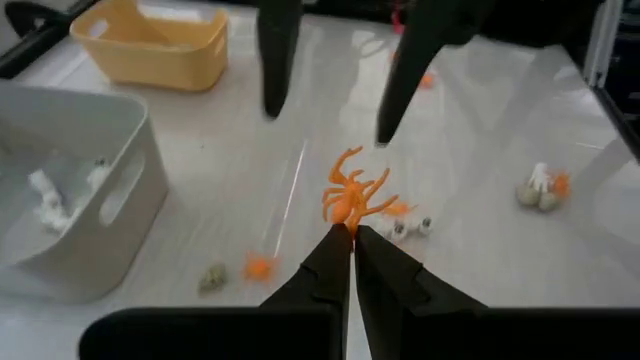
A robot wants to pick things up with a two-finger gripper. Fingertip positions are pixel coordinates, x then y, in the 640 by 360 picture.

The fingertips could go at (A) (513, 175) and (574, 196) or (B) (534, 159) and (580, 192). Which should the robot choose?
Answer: A

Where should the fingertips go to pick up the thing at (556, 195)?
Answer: [[524, 163], [558, 219]]

